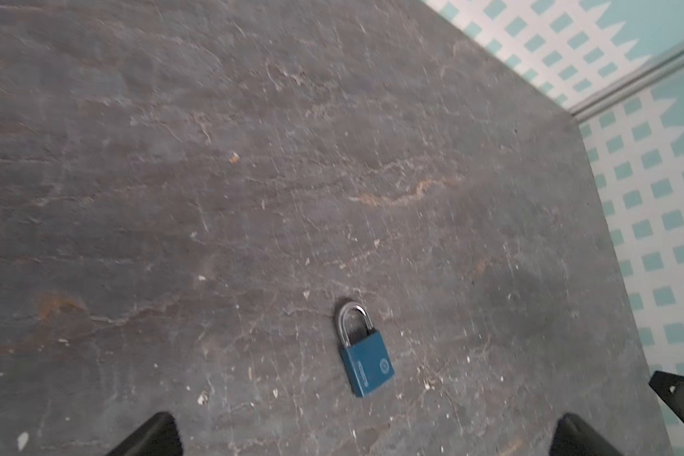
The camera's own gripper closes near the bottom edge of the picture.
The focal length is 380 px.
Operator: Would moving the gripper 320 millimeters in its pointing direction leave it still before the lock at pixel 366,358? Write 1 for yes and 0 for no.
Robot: 0
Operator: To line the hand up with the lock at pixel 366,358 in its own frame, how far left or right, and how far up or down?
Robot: 4 millimeters to the right, 128 millimeters down
